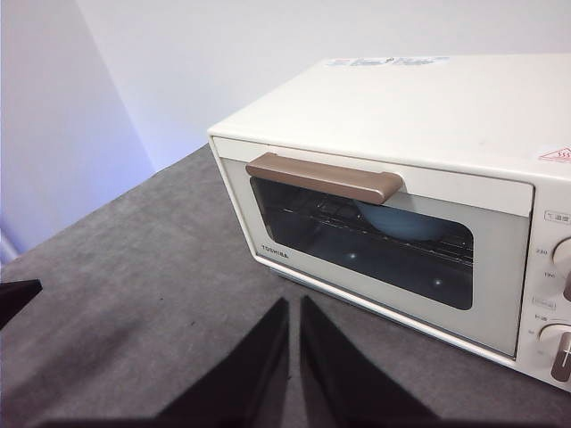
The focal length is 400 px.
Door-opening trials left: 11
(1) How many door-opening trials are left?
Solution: 11 trials left
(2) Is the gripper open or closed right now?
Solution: The gripper looks open, though only parts of it are in view.
(3) Who is nearer to the camera, the spot at column 62, row 135 or the spot at column 366, row 405?
Solution: the spot at column 366, row 405
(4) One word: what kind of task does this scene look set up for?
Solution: Cooking
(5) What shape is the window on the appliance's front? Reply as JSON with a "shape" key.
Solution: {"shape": "rectangle"}
(6) Depth reading at the oven located at column 428, row 108?
Solution: roughly 32.9 cm
(7) I need the depth offset of the spot at column 77, row 73 relative to the spot at column 439, row 415, please.
Solution: roughly 66.8 cm
(8) what is distance of the spot at column 335, row 312 to the camera
Solution: roughly 44.0 cm
